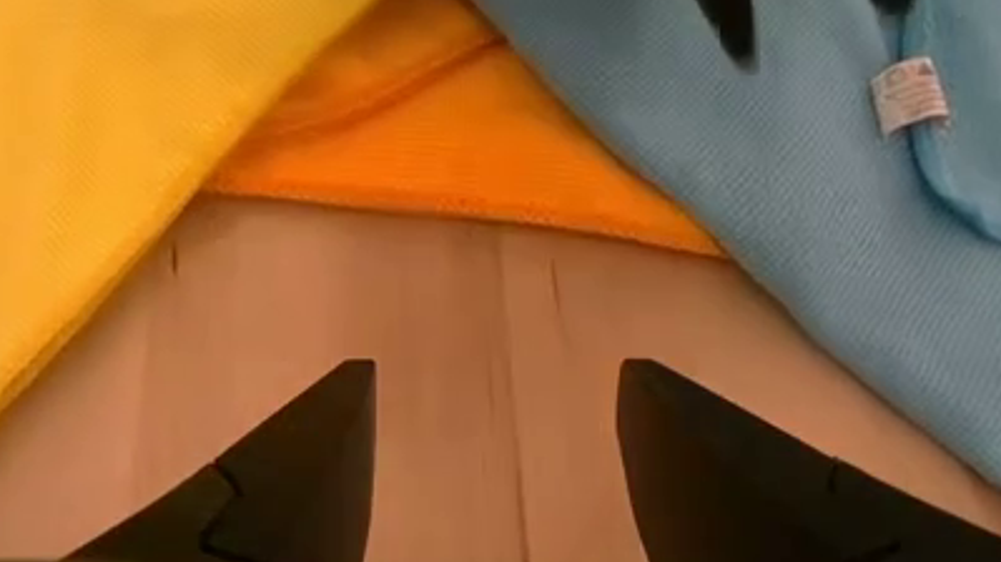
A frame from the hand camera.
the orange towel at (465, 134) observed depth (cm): 23
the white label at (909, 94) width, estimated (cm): 2
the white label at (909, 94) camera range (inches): 9
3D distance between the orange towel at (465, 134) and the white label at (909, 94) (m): 0.13
